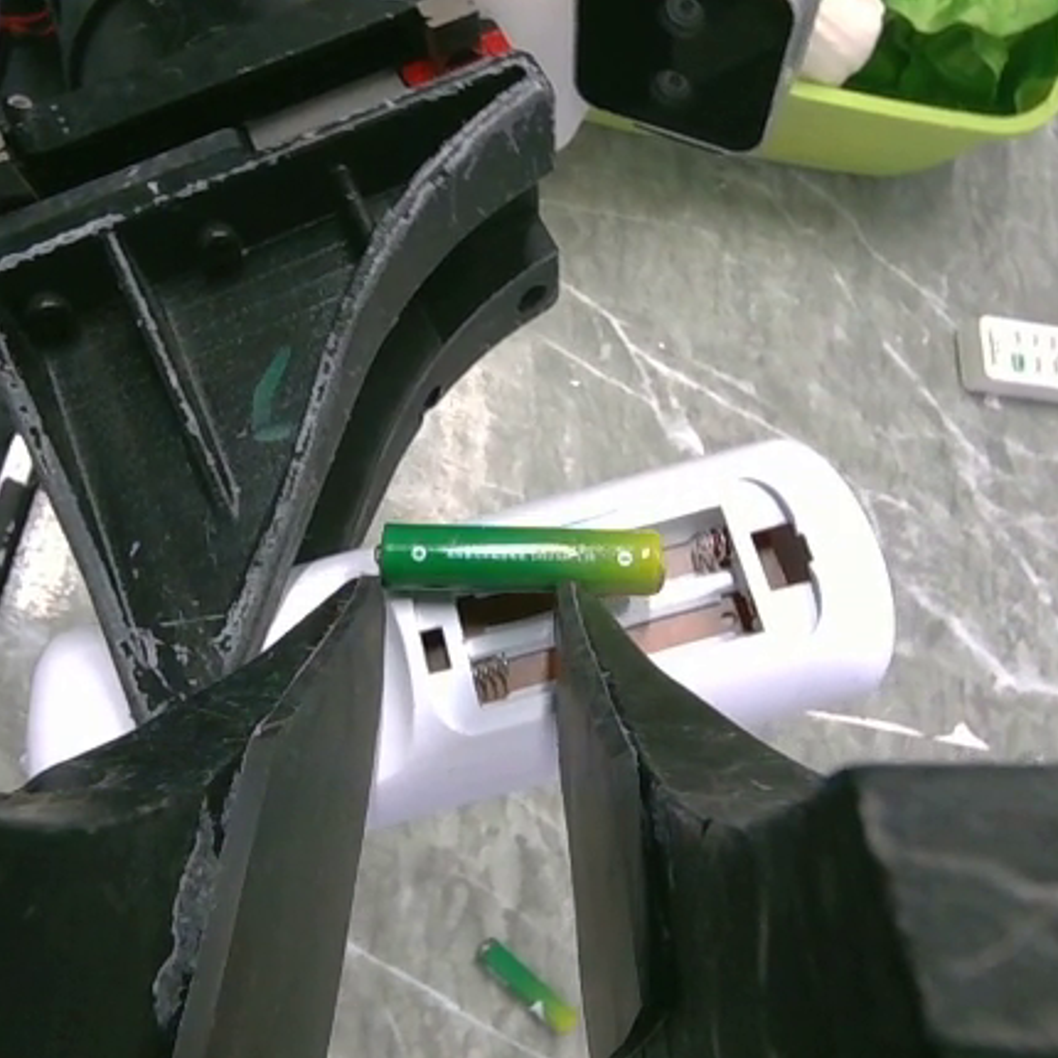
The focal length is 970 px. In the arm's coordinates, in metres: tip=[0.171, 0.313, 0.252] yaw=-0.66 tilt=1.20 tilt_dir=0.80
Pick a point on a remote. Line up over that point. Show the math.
Remote: pixel (778, 621)
Where the gripper would land: (465, 609)
Offset right in the image ≈ 0.049 m
Offset up in the image ≈ -0.001 m
Image right, in the arm's axes = (cos(yaw), sin(yaw)) = (cos(-0.66), sin(-0.66)) = (0.790, -0.613)
Image up, in the arm's axes = (-sin(yaw), cos(yaw)) = (0.613, 0.790)
Move = offset right * image right + offset up * image up = 0.049 * (0.790, -0.613) + (-0.001) * (0.613, 0.790) = (0.038, -0.031) m
Target = tip + move = (0.171, 0.313) + (0.038, -0.031) = (0.209, 0.282) m
Length of the move = sqrt(0.038^2 + (-0.031)^2) = 0.049 m
Lined up before moving (within 0.02 m)? 0.049 >= 0.02, so no
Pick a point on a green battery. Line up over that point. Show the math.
Green battery: pixel (520, 557)
Where the gripper would land: (465, 609)
Offset right in the image ≈ 0.007 m
Offset up in the image ≈ 0.008 m
Image right, in the arm's axes = (cos(yaw), sin(yaw)) = (cos(-0.66), sin(-0.66)) = (0.790, -0.613)
Image up, in the arm's axes = (-sin(yaw), cos(yaw)) = (0.613, 0.790)
Move = offset right * image right + offset up * image up = 0.007 * (0.790, -0.613) + 0.008 * (0.613, 0.790) = (0.010, 0.002) m
Target = tip + move = (0.171, 0.313) + (0.010, 0.002) = (0.181, 0.315) m
Length of the move = sqrt(0.010^2 + 0.002^2) = 0.010 m
Lined up before moving (within 0.02 m)? 0.010 < 0.02, so yes
